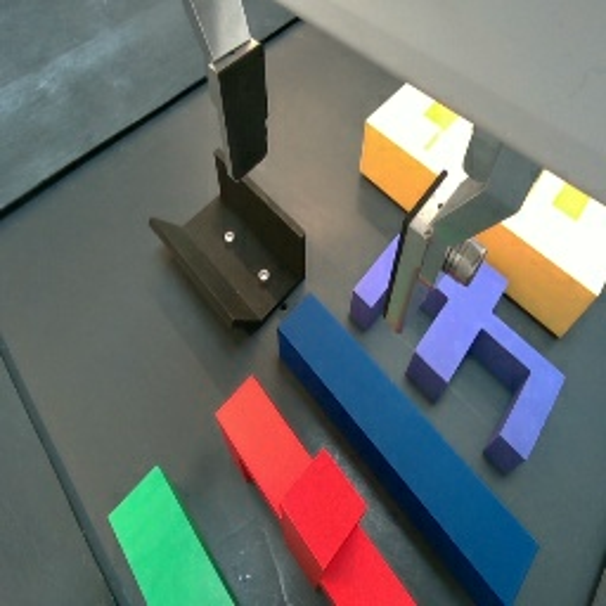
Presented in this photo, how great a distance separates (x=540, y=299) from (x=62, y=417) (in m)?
0.411

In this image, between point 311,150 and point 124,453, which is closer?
point 124,453

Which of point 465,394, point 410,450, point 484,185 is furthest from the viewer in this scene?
point 465,394

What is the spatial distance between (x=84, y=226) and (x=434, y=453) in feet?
1.223

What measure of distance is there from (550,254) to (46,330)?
0.439 m

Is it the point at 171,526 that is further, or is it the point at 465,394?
the point at 465,394

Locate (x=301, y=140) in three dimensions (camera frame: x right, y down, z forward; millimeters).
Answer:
(7, -146, 444)

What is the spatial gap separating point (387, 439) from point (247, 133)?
17.6 centimetres

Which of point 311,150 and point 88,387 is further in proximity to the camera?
point 311,150

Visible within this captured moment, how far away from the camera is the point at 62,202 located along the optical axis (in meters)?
0.402

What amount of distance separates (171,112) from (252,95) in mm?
359

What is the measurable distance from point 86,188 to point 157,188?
80mm

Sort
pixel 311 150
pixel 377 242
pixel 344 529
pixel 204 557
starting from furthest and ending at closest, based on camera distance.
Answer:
pixel 311 150 → pixel 377 242 → pixel 204 557 → pixel 344 529

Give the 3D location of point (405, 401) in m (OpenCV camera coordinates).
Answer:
(0.079, 0.053, 0.265)

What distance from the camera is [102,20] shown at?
0.417 m

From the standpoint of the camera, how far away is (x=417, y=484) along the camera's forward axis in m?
0.241

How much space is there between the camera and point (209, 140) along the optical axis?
445mm

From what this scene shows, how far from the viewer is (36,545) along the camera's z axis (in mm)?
233

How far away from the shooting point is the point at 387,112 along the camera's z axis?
1.243ft

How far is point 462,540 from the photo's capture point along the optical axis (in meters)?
0.226

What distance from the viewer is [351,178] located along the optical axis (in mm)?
416

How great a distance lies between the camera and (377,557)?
0.196 meters

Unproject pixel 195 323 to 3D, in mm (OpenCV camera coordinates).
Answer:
(-92, 14, 336)
